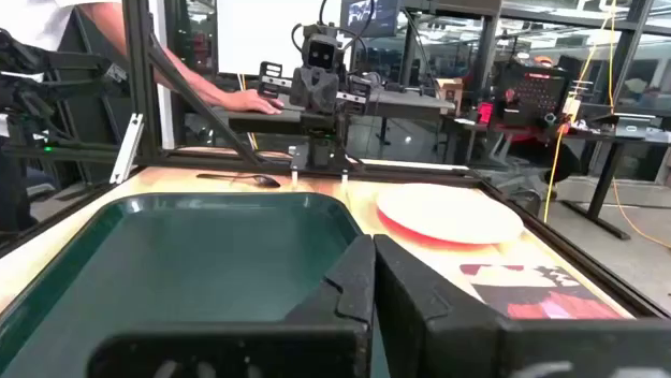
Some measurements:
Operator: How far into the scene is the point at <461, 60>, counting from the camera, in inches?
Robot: 124.2
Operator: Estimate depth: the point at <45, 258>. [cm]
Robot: 40.3
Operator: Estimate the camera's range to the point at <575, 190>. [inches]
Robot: 136.6
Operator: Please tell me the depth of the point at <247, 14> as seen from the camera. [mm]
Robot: 3100
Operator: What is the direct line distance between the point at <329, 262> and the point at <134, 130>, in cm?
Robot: 50.5
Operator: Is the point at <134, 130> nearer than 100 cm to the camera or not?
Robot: Yes
